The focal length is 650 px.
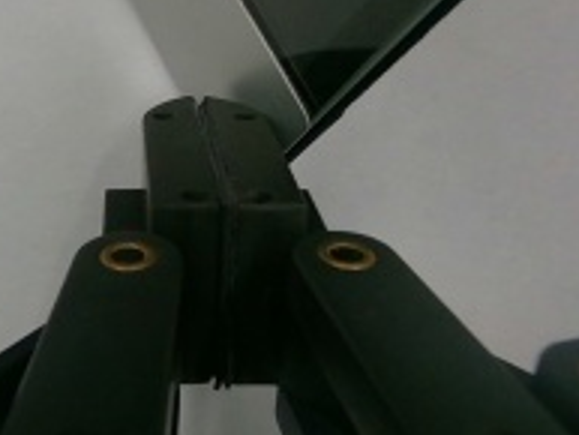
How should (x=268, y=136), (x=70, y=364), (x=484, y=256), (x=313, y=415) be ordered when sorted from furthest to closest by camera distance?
(x=484, y=256)
(x=268, y=136)
(x=313, y=415)
(x=70, y=364)

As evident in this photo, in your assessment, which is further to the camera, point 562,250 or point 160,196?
point 562,250

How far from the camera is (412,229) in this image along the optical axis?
121 millimetres

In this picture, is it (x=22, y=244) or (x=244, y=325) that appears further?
(x=22, y=244)

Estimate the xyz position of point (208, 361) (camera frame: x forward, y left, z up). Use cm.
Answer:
(8.7, 1.1, -1.9)

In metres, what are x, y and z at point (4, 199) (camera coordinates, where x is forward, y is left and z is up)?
(0.107, 0.050, 0.003)

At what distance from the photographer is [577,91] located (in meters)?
0.134

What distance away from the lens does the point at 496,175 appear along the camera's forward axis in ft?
0.415

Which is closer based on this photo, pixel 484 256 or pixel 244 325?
pixel 244 325

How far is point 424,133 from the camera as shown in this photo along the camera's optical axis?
0.126 meters

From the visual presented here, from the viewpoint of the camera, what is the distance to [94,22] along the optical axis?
118 mm

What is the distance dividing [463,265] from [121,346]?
0.249ft

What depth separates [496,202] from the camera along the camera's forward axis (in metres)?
0.125

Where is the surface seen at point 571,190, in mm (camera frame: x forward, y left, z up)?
(129, -49, 5)

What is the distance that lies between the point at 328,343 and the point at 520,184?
0.234 feet

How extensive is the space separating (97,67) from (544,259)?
0.087 m

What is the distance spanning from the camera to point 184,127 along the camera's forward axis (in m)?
0.100

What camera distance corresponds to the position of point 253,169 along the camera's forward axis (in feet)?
0.293

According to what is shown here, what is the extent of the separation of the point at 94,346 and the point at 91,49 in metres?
0.074

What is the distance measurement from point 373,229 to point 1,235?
0.213 ft

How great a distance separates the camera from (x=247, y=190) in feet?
0.277

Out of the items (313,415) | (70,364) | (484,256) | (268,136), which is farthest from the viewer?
(484,256)
